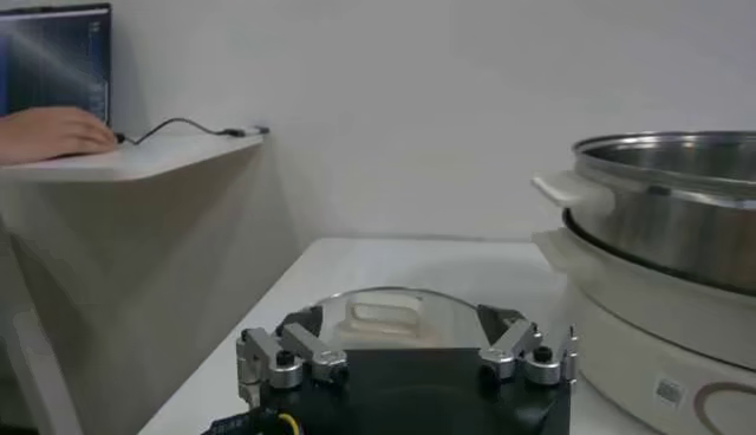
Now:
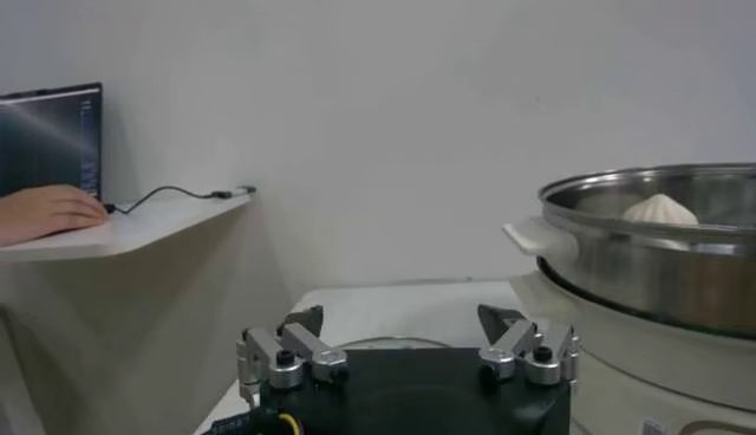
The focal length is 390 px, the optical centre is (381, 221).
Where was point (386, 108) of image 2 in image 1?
[411, 52]
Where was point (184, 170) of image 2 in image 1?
[196, 105]
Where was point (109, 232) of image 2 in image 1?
[119, 159]
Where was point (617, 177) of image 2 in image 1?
[656, 140]
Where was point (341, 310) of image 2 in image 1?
[348, 261]
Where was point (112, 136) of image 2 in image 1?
[122, 63]
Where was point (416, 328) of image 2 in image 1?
[425, 280]
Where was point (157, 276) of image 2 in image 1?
[165, 212]
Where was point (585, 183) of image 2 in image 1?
[622, 143]
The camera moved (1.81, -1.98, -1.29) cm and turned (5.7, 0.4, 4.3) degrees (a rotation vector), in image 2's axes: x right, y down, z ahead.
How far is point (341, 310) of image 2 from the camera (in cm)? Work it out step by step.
Match in image 1: (348, 261)
Lens distortion: small
Without the rotation = (348, 261) rotated by (-5.7, -0.4, -4.3) degrees = (349, 303)
Disparity in x = 349 - 341 = 8 px, too small to triangulate
Estimated depth ≈ 67.7 cm
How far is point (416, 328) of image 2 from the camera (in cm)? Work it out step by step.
Match in image 1: (425, 280)
Lens distortion: small
Without the rotation = (425, 280) rotated by (-5.7, -0.4, -4.3) degrees = (429, 317)
Disparity in x = 429 - 416 = 13 px
Pixels from centre = 429 - 381 = 48 px
Depth = (focal length * move right - pixels from centre * move ahead) / disparity = (390 * 1.81 - 48 * (-1.29)) / 13 = (705.9 - (-61.92)) / 13 = 767.82 / 13 = 59.1 cm
